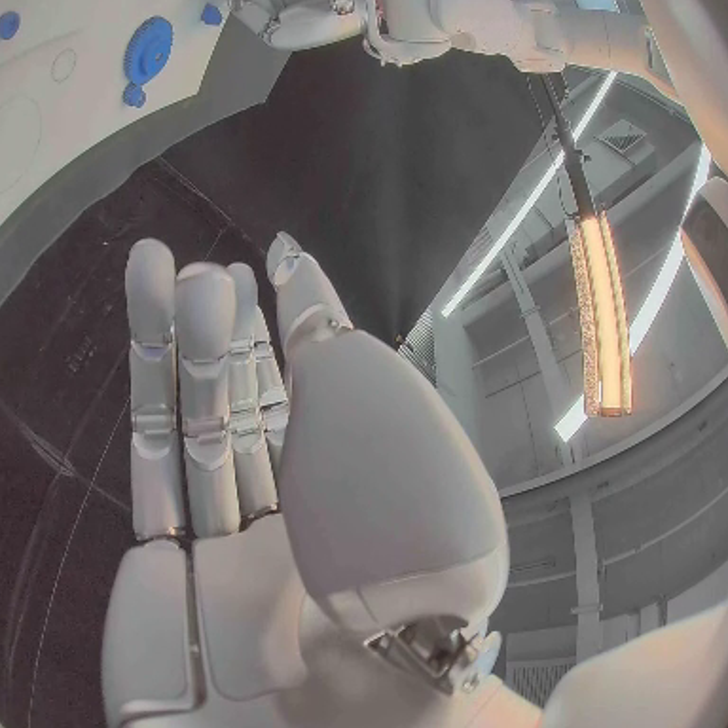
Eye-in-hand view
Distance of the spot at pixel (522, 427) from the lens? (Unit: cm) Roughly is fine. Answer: 238 centimetres
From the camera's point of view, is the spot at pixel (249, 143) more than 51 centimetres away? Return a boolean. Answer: true
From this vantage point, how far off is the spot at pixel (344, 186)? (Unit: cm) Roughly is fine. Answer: 100 centimetres
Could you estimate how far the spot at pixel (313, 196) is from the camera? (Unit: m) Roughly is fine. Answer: 0.99 metres
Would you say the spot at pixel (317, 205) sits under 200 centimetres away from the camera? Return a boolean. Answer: true
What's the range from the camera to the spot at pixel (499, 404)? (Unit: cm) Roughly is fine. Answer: 263 centimetres
